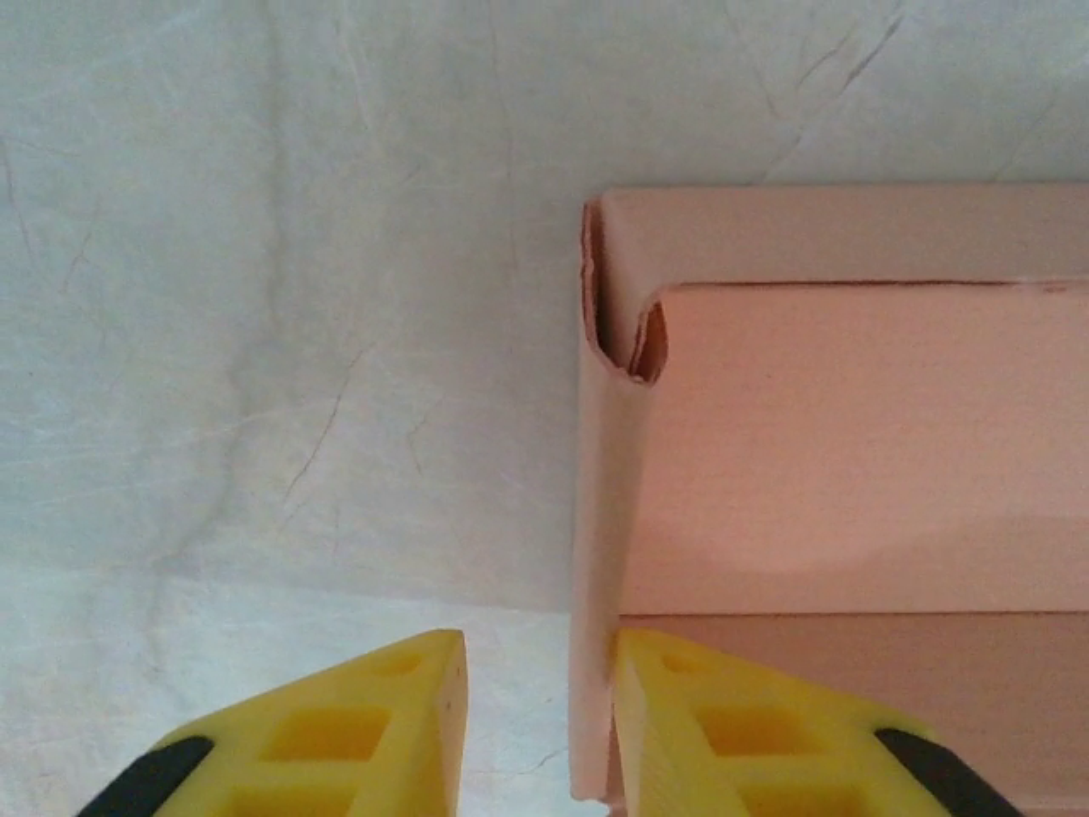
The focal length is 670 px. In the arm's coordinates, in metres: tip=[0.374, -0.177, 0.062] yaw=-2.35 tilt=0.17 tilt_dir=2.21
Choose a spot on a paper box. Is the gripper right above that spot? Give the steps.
Paper box: pixel (834, 378)
Where the gripper would land: (543, 462)
Error right in the picture ≈ 0.048 m
Error up in the picture ≈ 0.022 m
Picture right, in the arm's axes = (cos(yaw), sin(yaw)) = (cos(-2.35), sin(-2.35)) = (-0.703, -0.711)
Picture up, in the arm's axes = (-sin(yaw), cos(yaw)) = (0.711, -0.703)
Move = error right · picture right + error up · picture up = 0.048 · (-0.703, -0.711) + 0.022 · (0.711, -0.703) = (-0.018, -0.050) m
Target = tip + move = (0.374, -0.177) + (-0.018, -0.050) = (0.356, -0.227) m
Distance to move = √((-0.018)² + (-0.050)²) = 0.053 m
Lined up (within 0.02 m)? 0.053 ≥ 0.02, so no
